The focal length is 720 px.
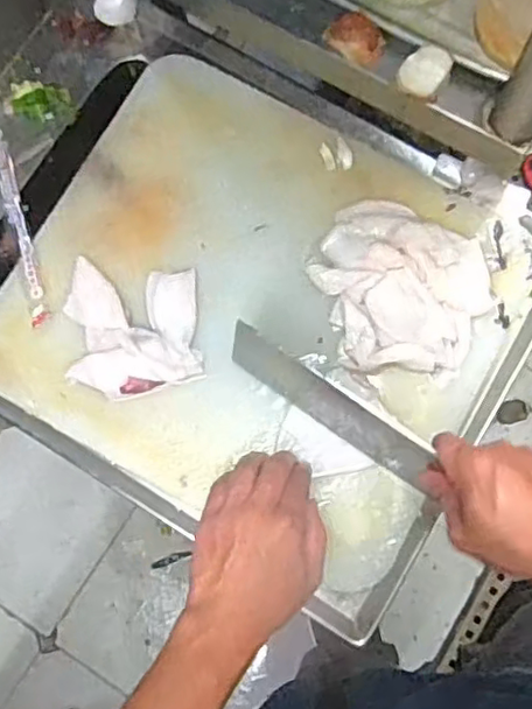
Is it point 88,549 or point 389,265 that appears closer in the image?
point 389,265

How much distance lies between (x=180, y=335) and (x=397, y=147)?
26.4 centimetres

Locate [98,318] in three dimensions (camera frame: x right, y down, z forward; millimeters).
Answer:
(-140, -30, 606)

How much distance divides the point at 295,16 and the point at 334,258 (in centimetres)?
19.5

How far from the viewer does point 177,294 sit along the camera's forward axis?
0.615 metres

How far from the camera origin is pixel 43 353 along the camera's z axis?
0.600 m

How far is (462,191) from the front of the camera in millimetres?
634

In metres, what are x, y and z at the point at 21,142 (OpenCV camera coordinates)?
(-0.222, -0.192, 0.661)

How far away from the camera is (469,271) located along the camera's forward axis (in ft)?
1.977

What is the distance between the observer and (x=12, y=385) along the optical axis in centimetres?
60.0

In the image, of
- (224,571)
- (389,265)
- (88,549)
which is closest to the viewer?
(224,571)

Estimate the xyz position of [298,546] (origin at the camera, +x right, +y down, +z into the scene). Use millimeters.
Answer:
(22, 133, 503)

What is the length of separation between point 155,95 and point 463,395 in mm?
374

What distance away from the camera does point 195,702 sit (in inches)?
17.56

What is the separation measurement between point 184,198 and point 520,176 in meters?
1.034

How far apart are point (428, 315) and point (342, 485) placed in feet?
0.510

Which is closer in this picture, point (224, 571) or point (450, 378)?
point (224, 571)

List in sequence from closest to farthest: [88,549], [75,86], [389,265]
[389,265]
[75,86]
[88,549]

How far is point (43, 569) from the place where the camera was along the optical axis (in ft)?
4.348

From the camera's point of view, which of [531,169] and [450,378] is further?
[531,169]

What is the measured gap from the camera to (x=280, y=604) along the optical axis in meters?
0.488

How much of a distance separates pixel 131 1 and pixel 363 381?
0.412 m

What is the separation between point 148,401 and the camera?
59.0 cm
